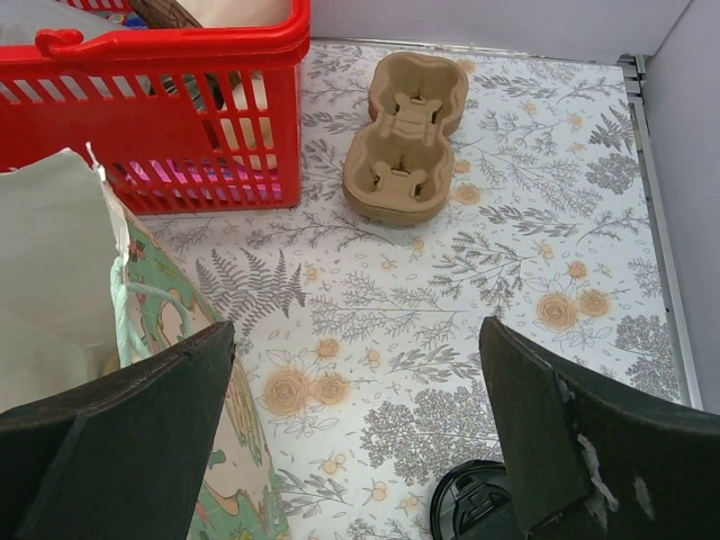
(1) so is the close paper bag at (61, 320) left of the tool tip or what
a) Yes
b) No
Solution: a)
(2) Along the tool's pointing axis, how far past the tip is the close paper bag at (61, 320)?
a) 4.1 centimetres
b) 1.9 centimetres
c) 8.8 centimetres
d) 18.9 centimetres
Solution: c)
